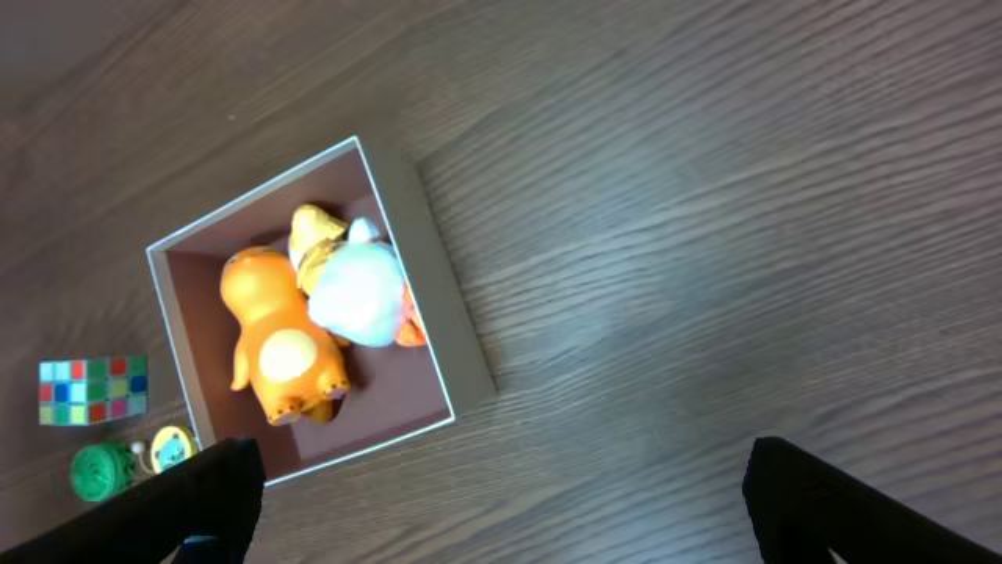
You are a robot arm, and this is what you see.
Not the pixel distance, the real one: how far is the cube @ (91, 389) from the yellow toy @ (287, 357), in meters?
approx 0.217 m
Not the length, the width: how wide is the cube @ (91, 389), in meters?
0.056 m wide.
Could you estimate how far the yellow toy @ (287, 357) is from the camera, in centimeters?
Depth: 36.9 cm.
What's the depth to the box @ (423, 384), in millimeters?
406 mm or so.
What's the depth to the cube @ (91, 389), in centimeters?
The depth is 43.9 cm.
